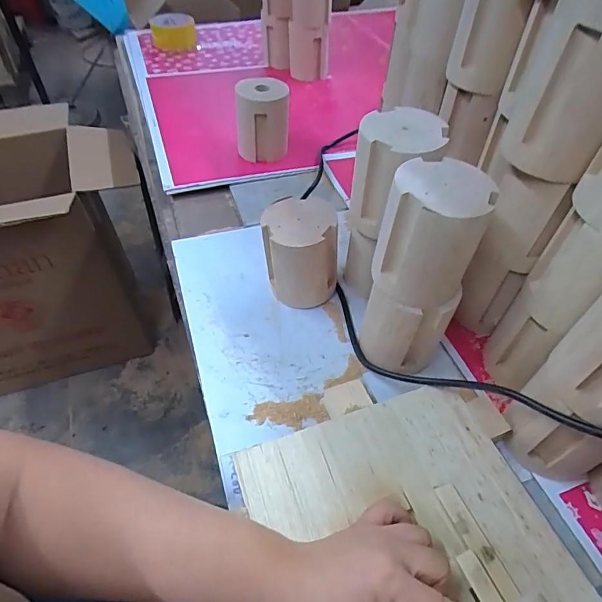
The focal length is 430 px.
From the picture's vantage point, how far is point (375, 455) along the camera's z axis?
1.165 ft

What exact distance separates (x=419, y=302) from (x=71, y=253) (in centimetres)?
82.0

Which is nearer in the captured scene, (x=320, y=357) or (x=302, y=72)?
(x=320, y=357)

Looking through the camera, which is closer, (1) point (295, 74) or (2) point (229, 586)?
(2) point (229, 586)

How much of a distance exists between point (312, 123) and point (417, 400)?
645 millimetres

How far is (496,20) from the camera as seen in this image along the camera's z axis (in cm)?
39.9

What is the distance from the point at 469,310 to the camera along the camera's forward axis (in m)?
0.466

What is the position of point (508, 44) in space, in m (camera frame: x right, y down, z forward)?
(0.196, -0.242, 0.404)

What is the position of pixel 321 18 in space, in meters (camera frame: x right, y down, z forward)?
(0.041, -0.576, 0.873)

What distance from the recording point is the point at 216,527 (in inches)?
10.41

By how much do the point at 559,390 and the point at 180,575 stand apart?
28.5 cm

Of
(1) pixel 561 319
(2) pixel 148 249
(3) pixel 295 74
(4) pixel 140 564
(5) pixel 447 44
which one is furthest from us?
(2) pixel 148 249

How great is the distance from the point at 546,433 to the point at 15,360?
1.168 m

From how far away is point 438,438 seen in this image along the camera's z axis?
0.366 meters

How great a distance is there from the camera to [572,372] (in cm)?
30.3

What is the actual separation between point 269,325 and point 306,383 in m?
0.085

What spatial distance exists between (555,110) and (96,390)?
3.923 feet

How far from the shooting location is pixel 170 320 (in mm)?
1305

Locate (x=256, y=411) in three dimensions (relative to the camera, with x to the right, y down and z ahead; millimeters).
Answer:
(-42, 105, 405)

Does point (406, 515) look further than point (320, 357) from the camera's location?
No

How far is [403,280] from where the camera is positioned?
361 millimetres

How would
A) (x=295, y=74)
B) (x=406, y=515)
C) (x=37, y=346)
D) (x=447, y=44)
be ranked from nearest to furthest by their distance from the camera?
1. (x=406, y=515)
2. (x=447, y=44)
3. (x=295, y=74)
4. (x=37, y=346)

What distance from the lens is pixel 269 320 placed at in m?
0.481
